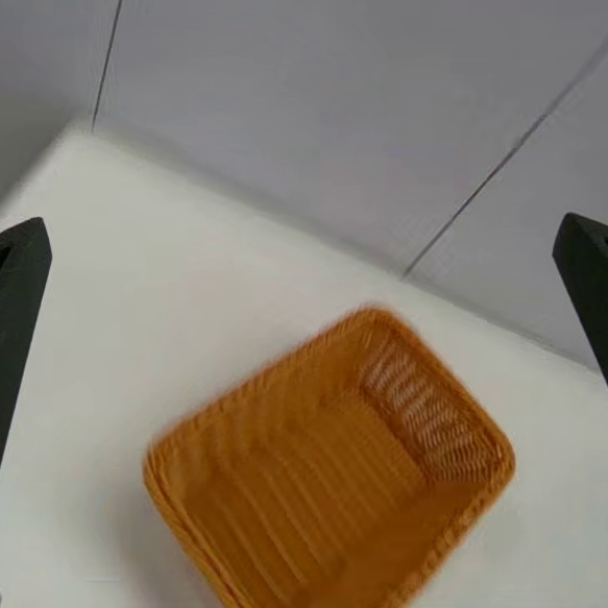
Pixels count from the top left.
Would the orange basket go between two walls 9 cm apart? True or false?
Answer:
false
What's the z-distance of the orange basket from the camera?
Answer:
about 60.1 cm
